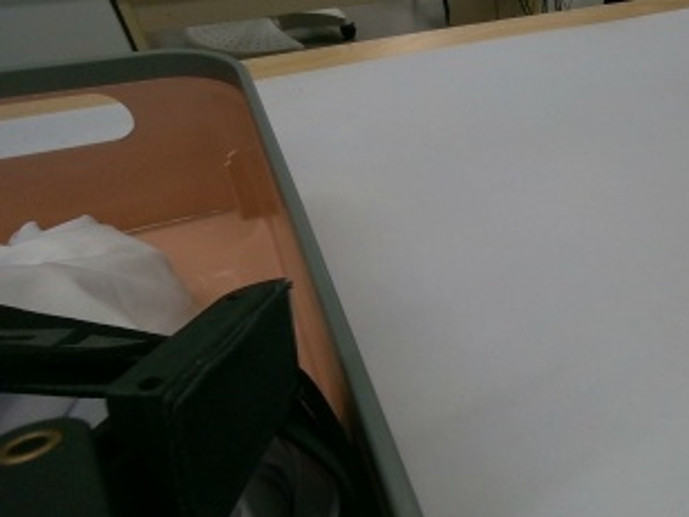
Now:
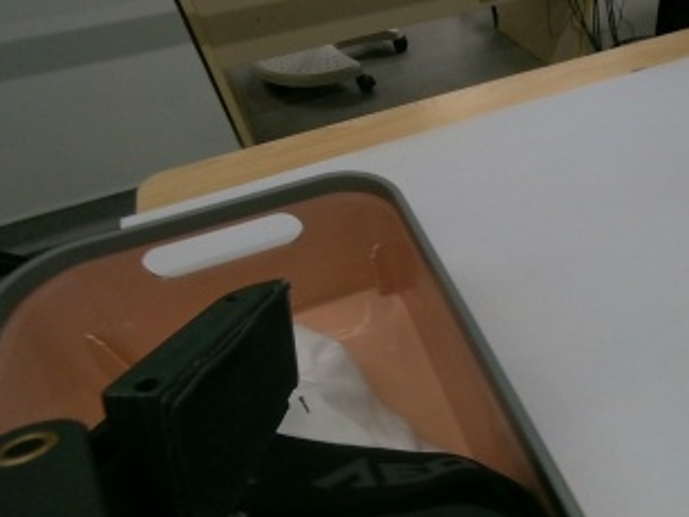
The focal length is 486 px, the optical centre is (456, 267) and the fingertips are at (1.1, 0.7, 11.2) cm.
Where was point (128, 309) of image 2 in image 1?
out of view
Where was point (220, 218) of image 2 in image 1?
[12, 88]
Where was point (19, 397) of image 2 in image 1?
out of view
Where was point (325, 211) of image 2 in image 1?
[163, 101]
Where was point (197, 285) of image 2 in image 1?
out of view
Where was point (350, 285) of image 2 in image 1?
[202, 202]
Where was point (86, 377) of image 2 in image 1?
out of view
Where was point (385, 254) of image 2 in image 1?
[243, 165]
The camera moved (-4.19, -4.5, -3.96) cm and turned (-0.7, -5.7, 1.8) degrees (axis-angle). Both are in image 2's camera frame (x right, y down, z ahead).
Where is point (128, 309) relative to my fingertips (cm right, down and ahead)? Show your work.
In image 1: out of view, so can't triangulate
Depth ≈ 26.4 cm
Right of the camera ≈ -18.0 cm
Down from the camera ≈ 2.3 cm
From the fingertips = (right, down, depth) - fingertips = (-18.0, 2.3, 26.4) - (1.1, 0.7, 11.2) = (-19.1, 1.6, 15.2) cm
Would the fingertips close on that exact spot? no
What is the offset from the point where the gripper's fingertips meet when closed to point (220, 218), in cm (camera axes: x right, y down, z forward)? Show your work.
In image 1: (12, 88)
Lens distortion: small
Without the rotation = (12, 88) rotated by (0.7, 5.7, -1.8) degrees = (87, 108)
Disparity in x = 87 - 220 = -133 px
Pixels from centre = 87 - 456 = -369 px
Depth = (focal length × move right - pixels from centre × move ahead) / disparity = (486 × (-4.19) - (-369) × (-3.96)) / (-133) = (-2036.34 - 1461.24) / (-133) = -3497.58 / (-133) = 26.3 cm
Right of the camera = (x - centre x) × depth / focal length = (220 - 456) × 26.3 / 486 = -12.8 cm
Down from the camera = (y - centre y) × depth / focal length = (218 - 267) × 26.3 / 486 = -2.7 cm
From the fingertips = (right, down, depth) - fingertips = (-12.8, -2.7, 26.3) - (1.1, 0.7, 11.2) = (-13.9, -3.4, 15.1) cm
Would the fingertips close on that exact spot? no
